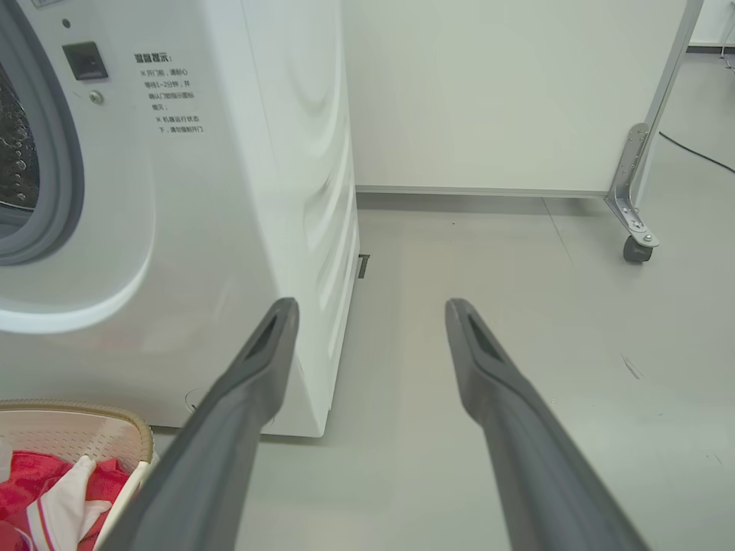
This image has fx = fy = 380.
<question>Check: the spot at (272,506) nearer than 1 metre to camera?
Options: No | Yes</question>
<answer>Yes</answer>
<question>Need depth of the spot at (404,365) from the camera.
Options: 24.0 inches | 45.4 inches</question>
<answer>24.0 inches</answer>
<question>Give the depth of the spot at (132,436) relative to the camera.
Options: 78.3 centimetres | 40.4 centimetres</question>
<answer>40.4 centimetres</answer>
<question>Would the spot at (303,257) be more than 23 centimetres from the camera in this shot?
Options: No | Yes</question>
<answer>Yes</answer>
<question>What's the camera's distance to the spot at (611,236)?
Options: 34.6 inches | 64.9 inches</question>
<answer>34.6 inches</answer>
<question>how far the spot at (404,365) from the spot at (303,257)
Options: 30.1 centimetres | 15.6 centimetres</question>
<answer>30.1 centimetres</answer>
